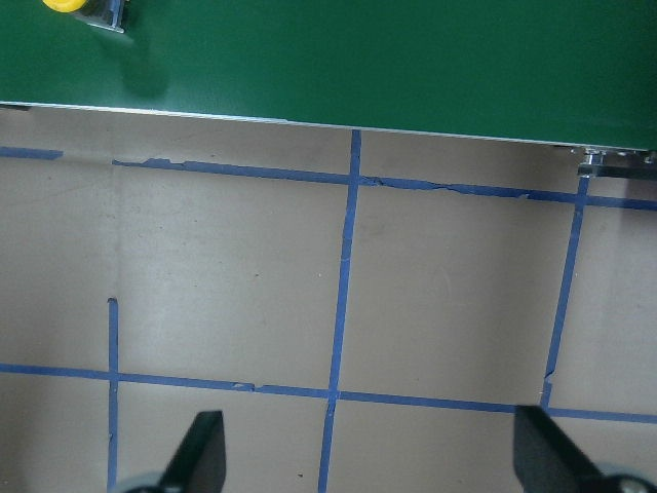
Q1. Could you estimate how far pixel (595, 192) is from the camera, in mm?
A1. Depth: 494 mm.

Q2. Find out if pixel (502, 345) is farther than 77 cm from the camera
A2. No

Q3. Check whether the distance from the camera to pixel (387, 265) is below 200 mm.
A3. No

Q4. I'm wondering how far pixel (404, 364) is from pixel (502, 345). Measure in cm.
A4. Just about 10.9 cm.

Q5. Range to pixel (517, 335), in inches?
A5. It's about 20.6 in away.

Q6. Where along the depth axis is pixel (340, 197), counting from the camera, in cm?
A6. It's 49.7 cm away.

